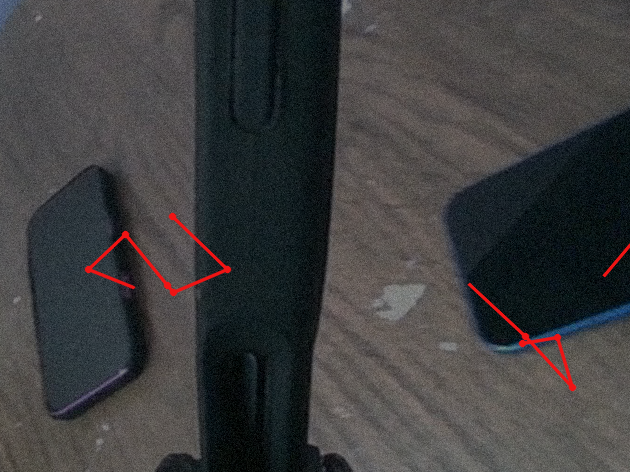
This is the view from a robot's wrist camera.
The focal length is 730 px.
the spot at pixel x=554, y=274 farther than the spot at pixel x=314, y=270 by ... 20.5 centimeters
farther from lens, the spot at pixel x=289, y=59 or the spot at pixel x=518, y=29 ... the spot at pixel x=518, y=29
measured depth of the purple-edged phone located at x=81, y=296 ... 41.8 centimeters
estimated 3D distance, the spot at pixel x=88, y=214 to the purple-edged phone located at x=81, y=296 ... 5.4 centimeters
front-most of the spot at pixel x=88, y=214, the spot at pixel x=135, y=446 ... the spot at pixel x=135, y=446
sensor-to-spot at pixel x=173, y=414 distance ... 36.3 centimeters
